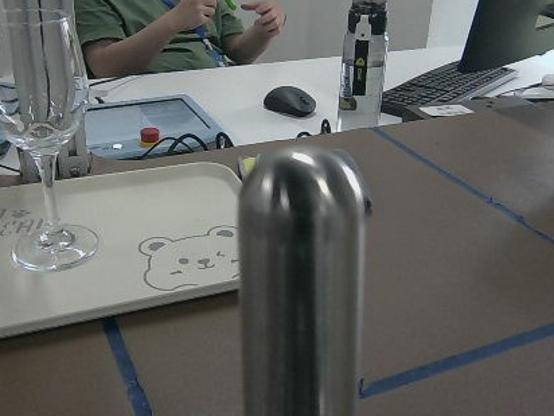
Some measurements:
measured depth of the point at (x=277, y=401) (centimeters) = 11.1
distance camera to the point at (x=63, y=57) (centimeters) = 43.8
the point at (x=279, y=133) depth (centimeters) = 108.1
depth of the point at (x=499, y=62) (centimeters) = 100.0
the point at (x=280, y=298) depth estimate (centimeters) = 10.5
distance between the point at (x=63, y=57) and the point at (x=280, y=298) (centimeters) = 38.7
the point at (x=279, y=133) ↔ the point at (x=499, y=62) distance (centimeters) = 37.6
